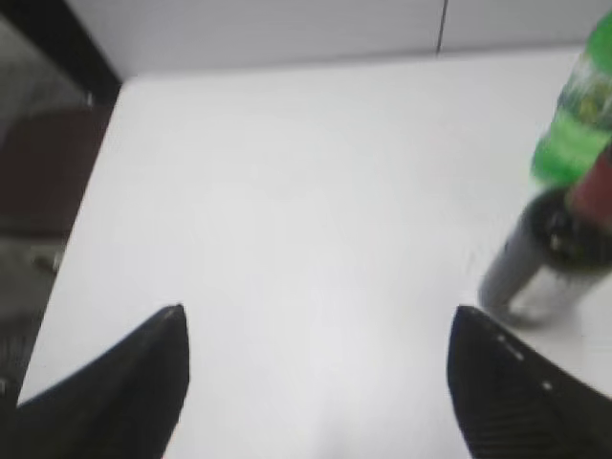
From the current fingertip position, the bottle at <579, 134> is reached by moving 196 millimetres right, 6 millimetres up and 249 millimetres forward.
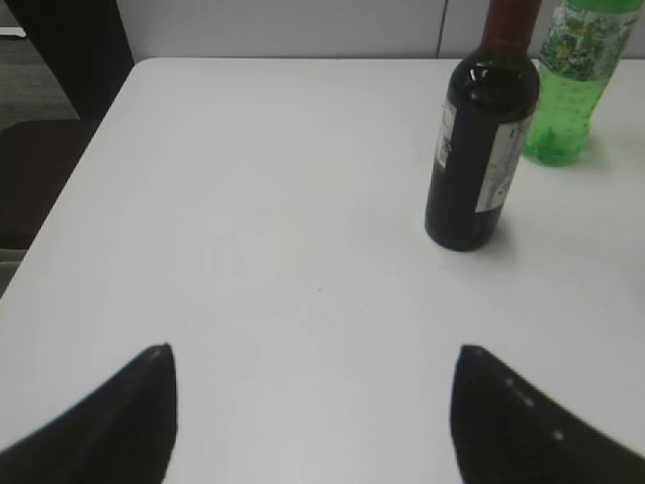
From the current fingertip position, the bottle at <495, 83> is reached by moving 116 millimetres right, 49 millimetres up and 245 millimetres forward.
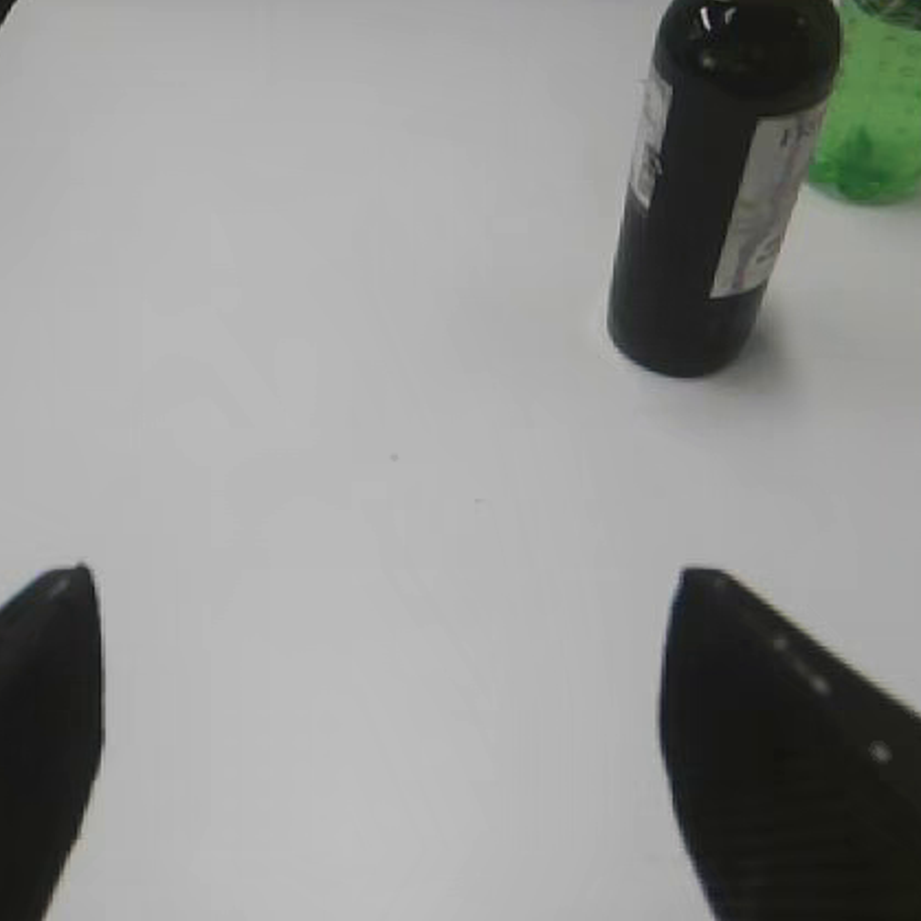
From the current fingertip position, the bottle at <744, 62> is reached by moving 115 millimetres right, 41 millimetres up and 244 millimetres forward.
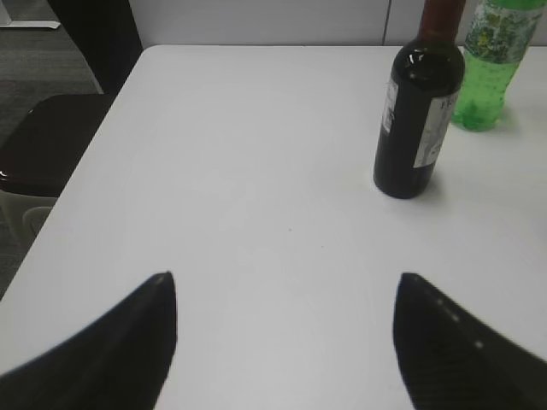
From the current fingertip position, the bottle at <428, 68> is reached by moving 116 millimetres right, 47 millimetres up and 243 millimetres forward.
